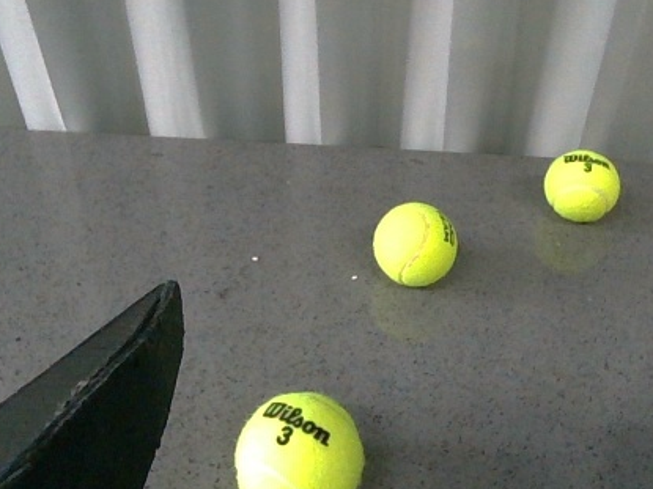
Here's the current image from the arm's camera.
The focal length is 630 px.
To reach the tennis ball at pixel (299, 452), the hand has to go left.
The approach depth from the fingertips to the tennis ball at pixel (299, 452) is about one hundred twenty-five millimetres.
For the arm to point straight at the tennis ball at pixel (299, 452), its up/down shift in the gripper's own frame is two hundred six millimetres down.
